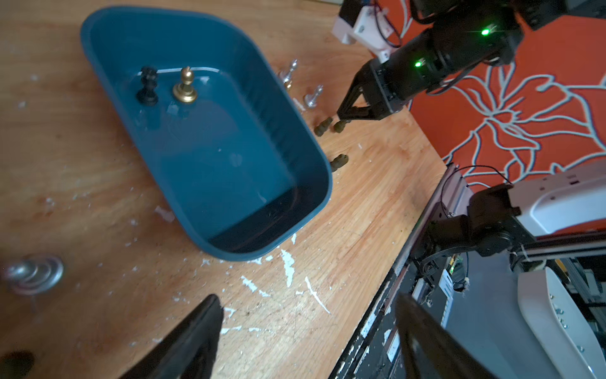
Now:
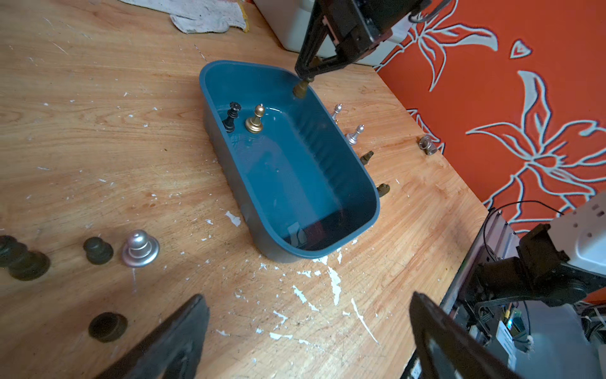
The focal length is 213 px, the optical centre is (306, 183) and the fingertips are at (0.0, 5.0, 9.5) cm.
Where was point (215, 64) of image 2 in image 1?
[104, 14]
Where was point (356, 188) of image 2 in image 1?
[309, 165]
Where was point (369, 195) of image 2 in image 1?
[322, 174]
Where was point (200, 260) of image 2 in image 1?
[126, 269]
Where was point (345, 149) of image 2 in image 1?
[296, 121]
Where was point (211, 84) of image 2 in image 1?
[104, 43]
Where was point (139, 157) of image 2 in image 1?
[18, 151]
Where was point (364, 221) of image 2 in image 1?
[316, 204]
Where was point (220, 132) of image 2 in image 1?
[119, 116]
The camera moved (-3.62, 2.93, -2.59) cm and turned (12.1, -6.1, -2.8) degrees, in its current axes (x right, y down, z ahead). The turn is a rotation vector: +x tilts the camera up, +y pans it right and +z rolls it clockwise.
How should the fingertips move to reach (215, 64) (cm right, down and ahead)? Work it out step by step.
Same point in image 1: (104, 14)
Lens distortion: small
With the camera's turn undone = (104, 14) rotated by (-12.1, 6.1, 2.8) degrees = (170, 80)
Shift in x = 170 − 215 = -45 px
Pixels from centre = 170 − 306 = -136 px
Depth = (focal length × move right − pixels from centre × move ahead) / shift = (213 × (-3.62) − (-136) × (-2.59)) / (-45) = (-771.06 − 352.24) / (-45) = -1123.3 / (-45) = 25.0 cm
Right of the camera ≈ -10.7 cm
Down from the camera ≈ -13.1 cm
Offset = (right, down, depth) − fingertips = (-10.7, -13.1, 25.0) − (0.0, 5.0, 9.5) = (-10.7, -18.1, 15.5) cm
Would closing now pinch that exact spot? no
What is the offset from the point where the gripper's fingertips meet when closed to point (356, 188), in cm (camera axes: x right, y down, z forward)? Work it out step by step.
Same point in image 1: (309, 165)
Lens distortion: small
With the camera's turn undone = (309, 165) rotated by (-12.1, 6.1, 2.8) degrees = (332, 211)
Shift in x = 332 − 356 = -24 px
Pixels from centre = 332 − 306 = 26 px
Depth = (focal length × move right − pixels from centre × move ahead) / shift = (213 × (-3.62) − 26 × (-2.59)) / (-24) = (-771.06 − (-67.34)) / (-24) = -703.72 / (-24) = 29.3 cm
Right of the camera = (x − centre x) × depth / focal length = (356 − 306) × 29.3 / 213 = 6.9 cm
Down from the camera = (y − centre y) × depth / focal length = (188 − 183) × 29.3 / 213 = 0.7 cm
Offset = (right, down, depth) − fingertips = (6.9, 0.7, 29.3) − (0.0, 5.0, 9.5) = (6.9, -4.3, 19.8) cm
Would closing now pinch that exact spot? no
